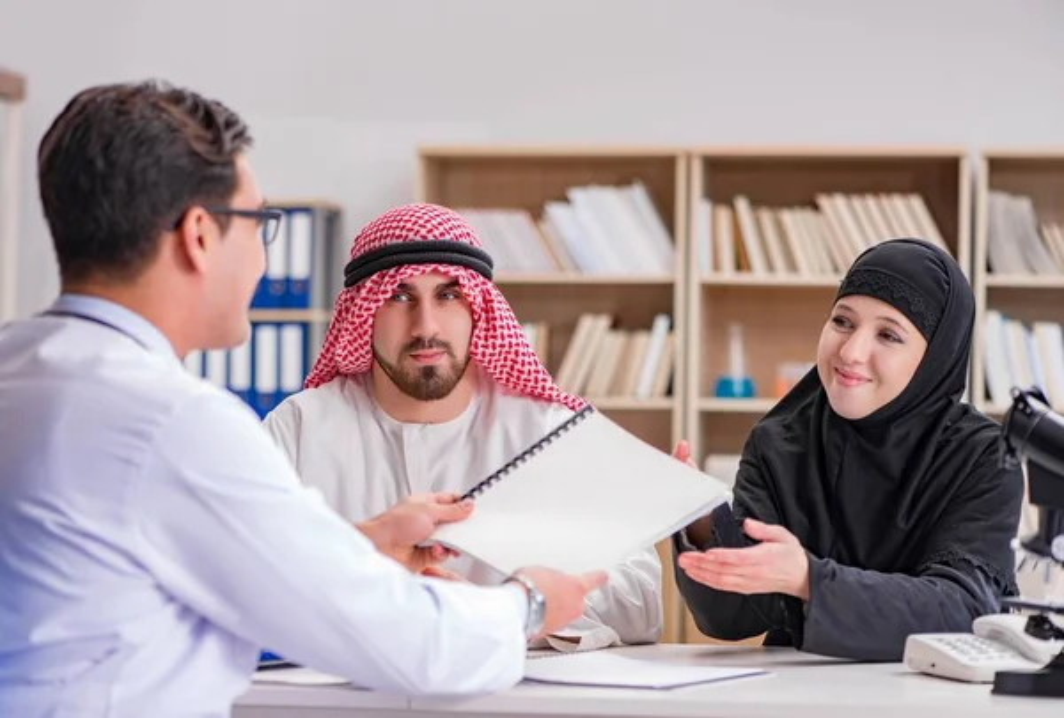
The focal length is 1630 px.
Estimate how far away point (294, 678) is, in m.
2.164
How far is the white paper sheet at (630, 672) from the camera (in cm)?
219.7
